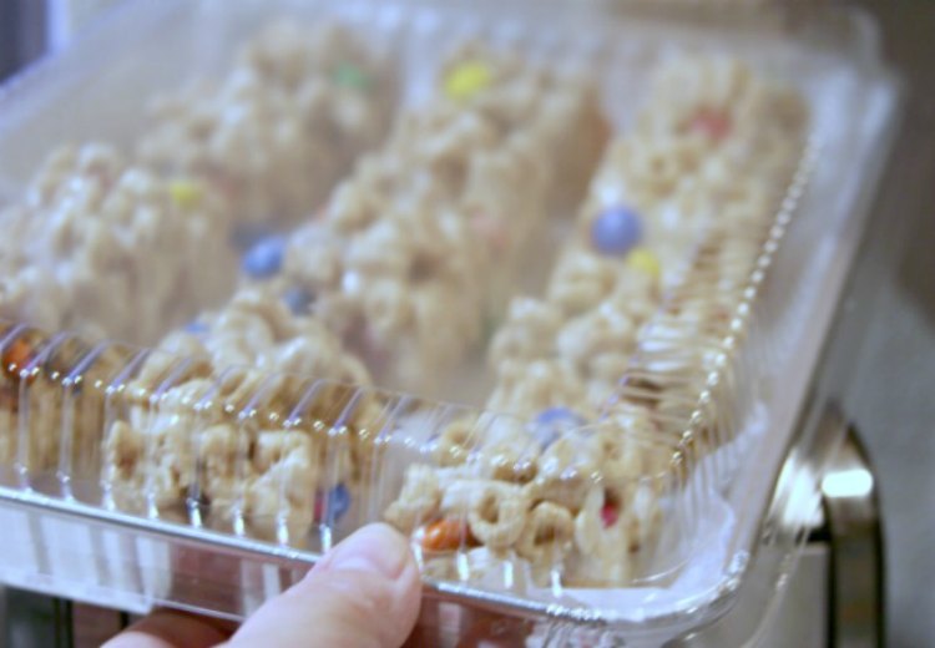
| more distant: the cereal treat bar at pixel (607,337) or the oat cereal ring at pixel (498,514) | The cereal treat bar. |
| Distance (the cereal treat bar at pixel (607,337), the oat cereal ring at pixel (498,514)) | 3.0 inches. |
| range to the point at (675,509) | 14.2 inches. |
